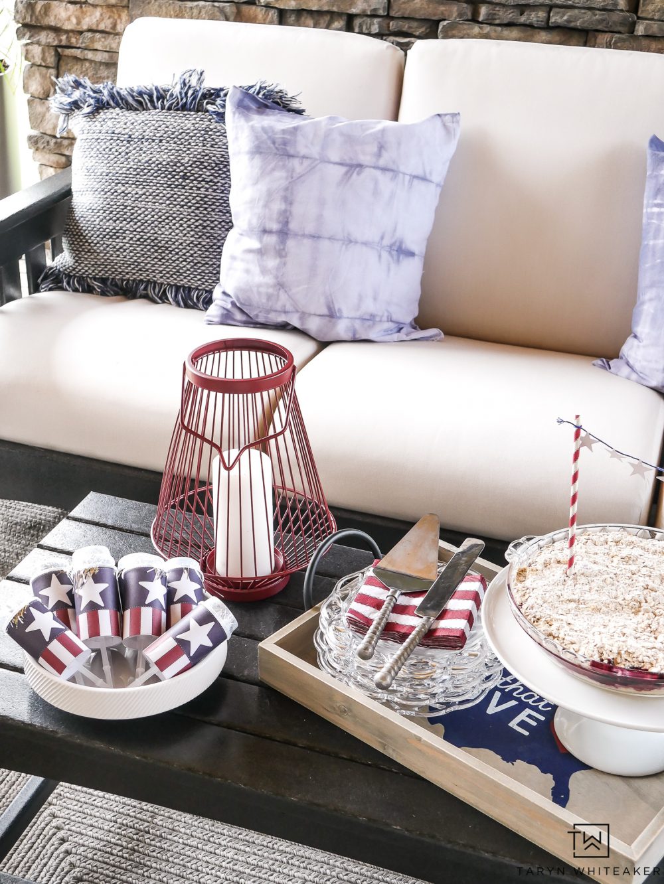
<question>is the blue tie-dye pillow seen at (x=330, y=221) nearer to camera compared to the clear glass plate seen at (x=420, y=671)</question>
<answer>no</answer>
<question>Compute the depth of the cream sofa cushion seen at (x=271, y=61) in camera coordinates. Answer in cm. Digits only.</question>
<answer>253</answer>
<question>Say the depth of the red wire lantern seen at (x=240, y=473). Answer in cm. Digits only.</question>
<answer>171</answer>
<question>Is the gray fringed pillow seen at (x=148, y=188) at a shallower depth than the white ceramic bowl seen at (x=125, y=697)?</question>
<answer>no</answer>
